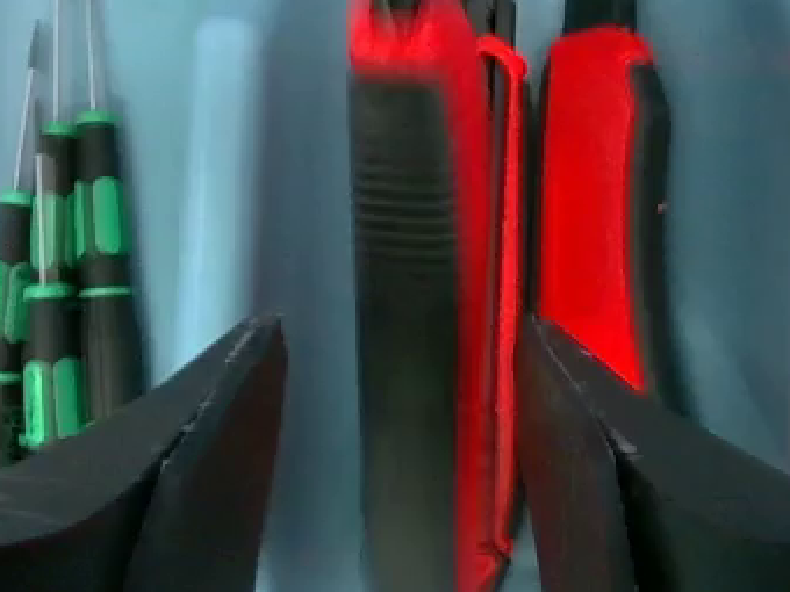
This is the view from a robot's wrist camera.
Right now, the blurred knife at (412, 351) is 0.9 centimeters from the gripper tips.
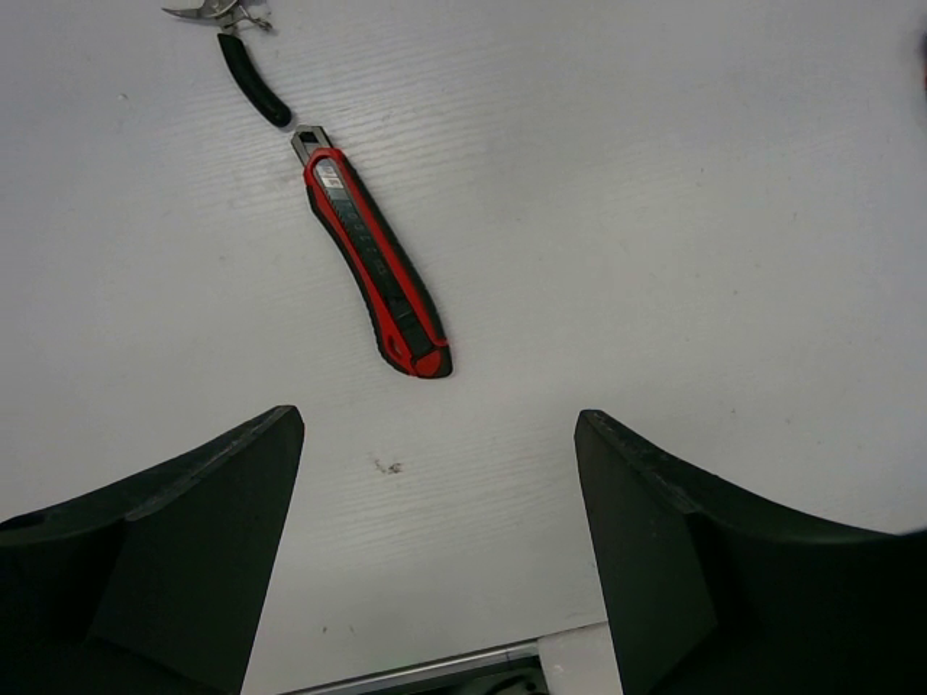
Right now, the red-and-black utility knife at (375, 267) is 18.7 centimeters from the gripper tips.
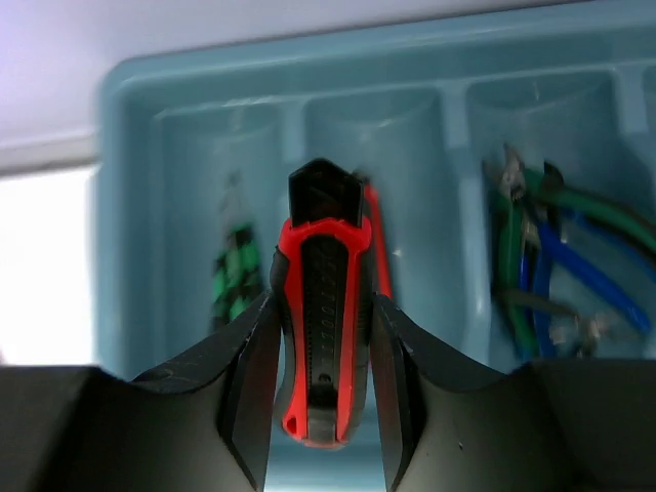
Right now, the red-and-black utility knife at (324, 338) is 1.9 centimeters from the gripper tips.
